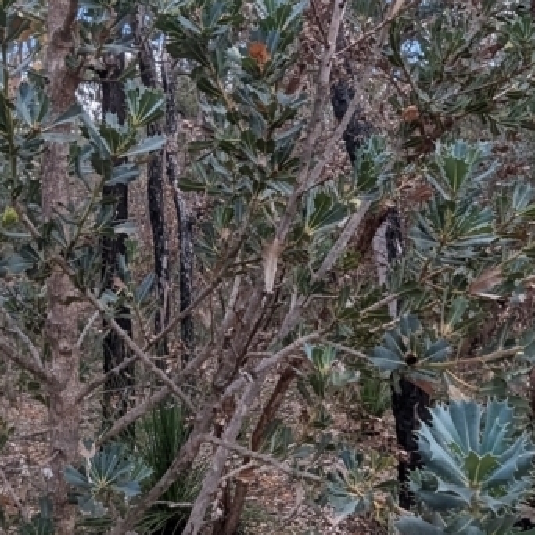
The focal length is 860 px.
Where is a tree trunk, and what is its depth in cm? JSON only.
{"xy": [393, 240], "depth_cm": 288.2}
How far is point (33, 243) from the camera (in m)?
1.134
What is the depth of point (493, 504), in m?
0.815
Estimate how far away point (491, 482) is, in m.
0.826
